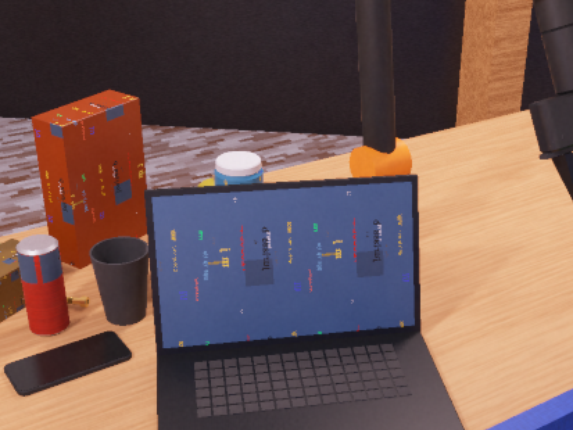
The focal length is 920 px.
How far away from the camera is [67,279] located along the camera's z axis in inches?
55.80

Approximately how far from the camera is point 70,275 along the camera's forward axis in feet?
4.69

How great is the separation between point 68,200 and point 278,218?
36.3 cm

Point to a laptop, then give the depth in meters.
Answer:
(290, 329), 1.233 meters

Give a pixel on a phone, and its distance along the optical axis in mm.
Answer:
(67, 362), 1215 mm

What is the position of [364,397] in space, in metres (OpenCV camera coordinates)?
(0.096, 0.226, 1.128)

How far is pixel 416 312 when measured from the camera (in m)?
1.25

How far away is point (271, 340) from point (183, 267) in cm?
15.4

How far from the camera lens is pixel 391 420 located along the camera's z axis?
108.9 cm

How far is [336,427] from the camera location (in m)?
1.08

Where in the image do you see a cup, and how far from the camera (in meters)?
(122, 279), 1.259 meters

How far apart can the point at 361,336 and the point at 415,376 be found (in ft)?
0.37

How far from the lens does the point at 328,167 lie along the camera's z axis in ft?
5.84

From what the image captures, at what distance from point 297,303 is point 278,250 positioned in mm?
77

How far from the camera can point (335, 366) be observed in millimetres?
1185

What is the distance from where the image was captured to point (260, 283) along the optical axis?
1217 mm

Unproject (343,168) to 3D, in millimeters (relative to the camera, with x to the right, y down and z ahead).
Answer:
(110, -90, 1775)

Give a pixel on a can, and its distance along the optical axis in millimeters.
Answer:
[43, 285], 1243 millimeters
